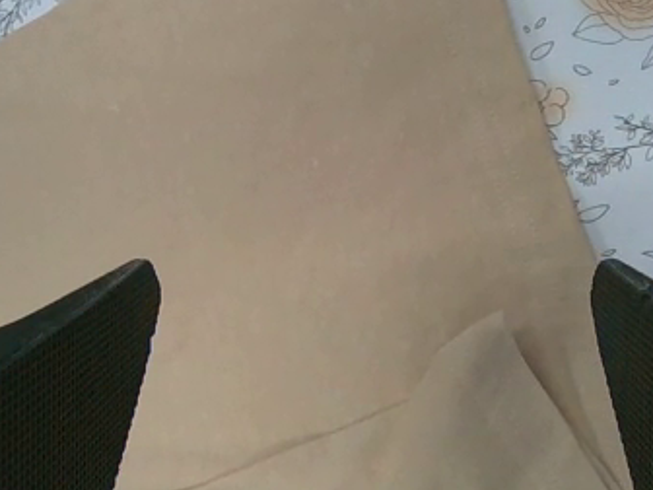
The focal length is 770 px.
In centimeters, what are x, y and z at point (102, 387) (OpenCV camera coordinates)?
(-3.5, 2.2, 12.4)

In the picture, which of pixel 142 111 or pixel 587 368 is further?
pixel 142 111

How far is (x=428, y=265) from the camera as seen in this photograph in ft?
0.897

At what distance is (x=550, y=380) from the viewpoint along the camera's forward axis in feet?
0.860

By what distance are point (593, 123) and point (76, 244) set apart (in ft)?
0.708

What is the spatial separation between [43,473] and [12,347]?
1.7 cm

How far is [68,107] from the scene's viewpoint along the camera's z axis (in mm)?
325

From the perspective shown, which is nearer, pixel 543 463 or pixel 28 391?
pixel 28 391

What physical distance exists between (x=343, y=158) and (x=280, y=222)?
3.5 centimetres

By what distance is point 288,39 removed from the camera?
0.931 ft

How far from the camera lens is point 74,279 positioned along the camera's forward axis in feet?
1.097

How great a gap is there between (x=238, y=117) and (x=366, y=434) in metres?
0.129

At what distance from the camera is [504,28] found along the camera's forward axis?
0.829 ft

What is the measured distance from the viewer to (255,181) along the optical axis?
296 millimetres

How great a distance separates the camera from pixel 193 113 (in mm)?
303

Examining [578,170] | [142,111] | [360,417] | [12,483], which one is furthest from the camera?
[142,111]

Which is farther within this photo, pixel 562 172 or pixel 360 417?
pixel 360 417

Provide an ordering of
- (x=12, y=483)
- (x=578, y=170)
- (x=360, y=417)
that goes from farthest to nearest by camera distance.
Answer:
1. (x=360, y=417)
2. (x=578, y=170)
3. (x=12, y=483)

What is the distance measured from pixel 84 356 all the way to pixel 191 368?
203 mm

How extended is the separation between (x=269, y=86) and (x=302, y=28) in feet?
0.083

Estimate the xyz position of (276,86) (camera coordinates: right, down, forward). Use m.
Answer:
(-0.019, -0.060, 0.288)

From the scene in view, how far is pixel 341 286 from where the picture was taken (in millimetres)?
288

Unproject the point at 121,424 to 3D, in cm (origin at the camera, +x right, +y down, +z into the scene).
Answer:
(-3.4, 3.0, 13.4)
